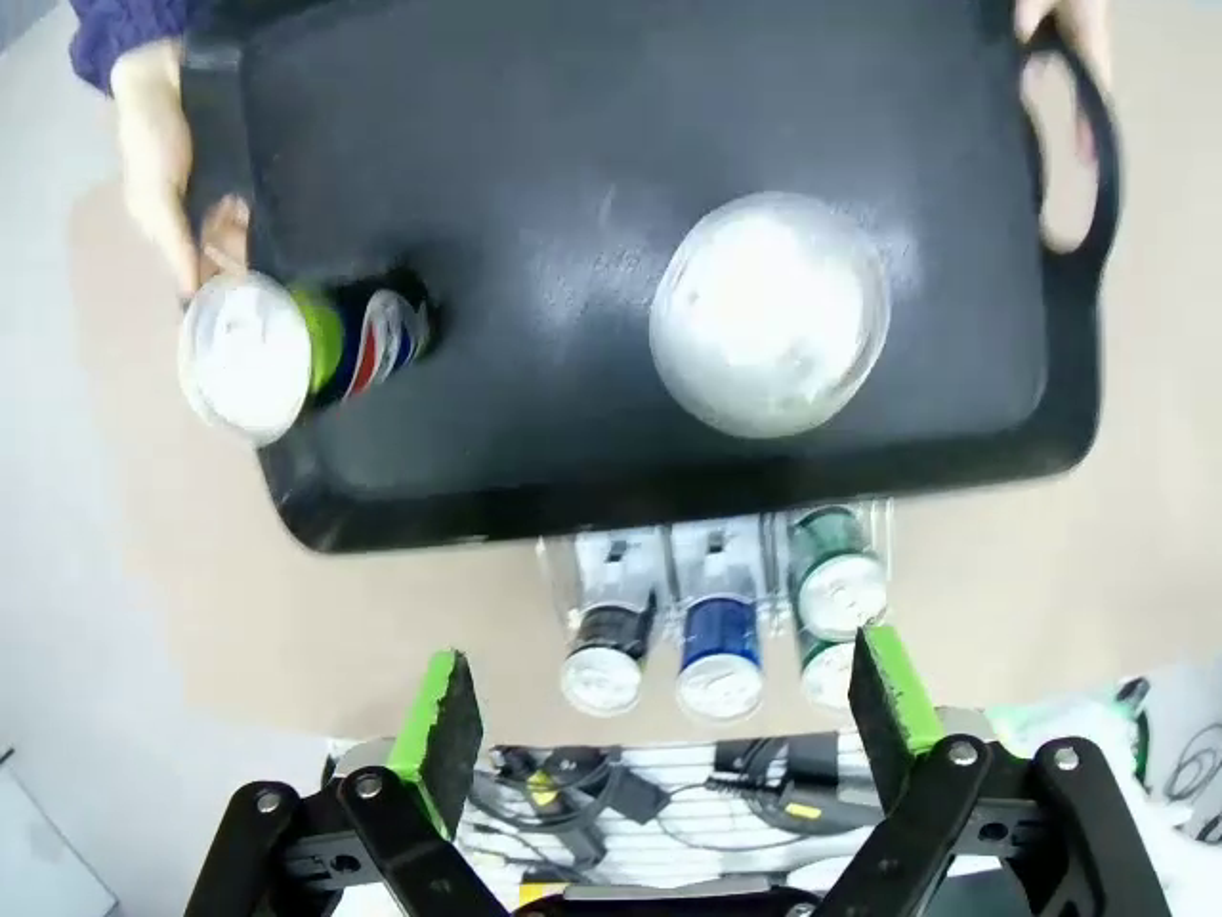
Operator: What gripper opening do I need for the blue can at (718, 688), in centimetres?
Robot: 4.5 centimetres
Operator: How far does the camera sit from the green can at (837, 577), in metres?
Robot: 0.353 metres
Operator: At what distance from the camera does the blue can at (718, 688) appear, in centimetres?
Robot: 38.5 centimetres
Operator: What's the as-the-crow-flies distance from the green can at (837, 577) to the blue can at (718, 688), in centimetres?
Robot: 9.6 centimetres
